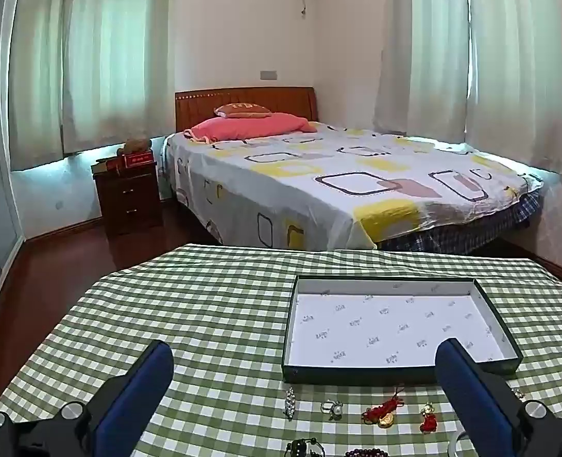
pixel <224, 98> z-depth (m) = 2.52
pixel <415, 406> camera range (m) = 0.31
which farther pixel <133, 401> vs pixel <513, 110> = pixel <513, 110>
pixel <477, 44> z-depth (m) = 1.40
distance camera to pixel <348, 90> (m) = 2.58
